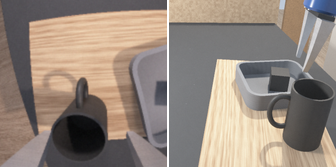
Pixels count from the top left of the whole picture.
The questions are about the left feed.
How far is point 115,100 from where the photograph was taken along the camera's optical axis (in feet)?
0.951

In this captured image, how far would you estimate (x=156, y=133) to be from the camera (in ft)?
0.933

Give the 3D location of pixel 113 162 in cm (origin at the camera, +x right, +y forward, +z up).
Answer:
(6.4, 30.9, -16.8)

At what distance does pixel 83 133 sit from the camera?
28.2 centimetres

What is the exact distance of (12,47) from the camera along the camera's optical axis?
0.306 m

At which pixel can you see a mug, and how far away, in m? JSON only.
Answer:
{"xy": [81, 130], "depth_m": 0.295}

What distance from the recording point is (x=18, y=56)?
306 millimetres

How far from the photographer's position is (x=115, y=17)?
27.0 centimetres

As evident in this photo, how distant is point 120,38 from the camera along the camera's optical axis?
27.4 centimetres

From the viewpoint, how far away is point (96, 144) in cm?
22.9

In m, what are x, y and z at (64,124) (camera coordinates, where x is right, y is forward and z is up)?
(-0.031, 0.257, -0.068)
